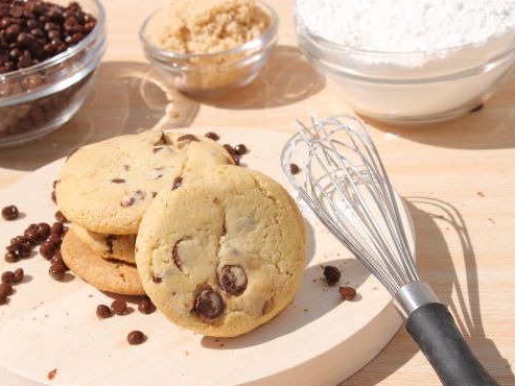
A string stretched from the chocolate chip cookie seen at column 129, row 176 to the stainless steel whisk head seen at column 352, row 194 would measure eleven centimetres.
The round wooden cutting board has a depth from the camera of forty-seven centimetres.
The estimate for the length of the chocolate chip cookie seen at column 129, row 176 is seven centimetres.
